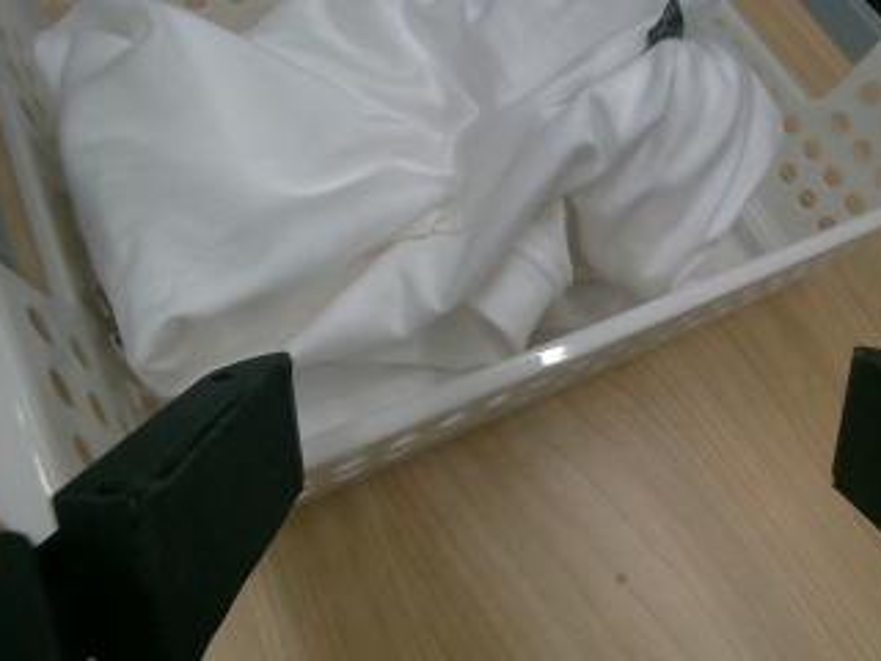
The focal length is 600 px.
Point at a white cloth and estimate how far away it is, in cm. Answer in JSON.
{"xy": [351, 172], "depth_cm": 17.4}
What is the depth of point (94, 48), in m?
0.165
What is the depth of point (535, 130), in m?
0.150
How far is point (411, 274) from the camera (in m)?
0.160
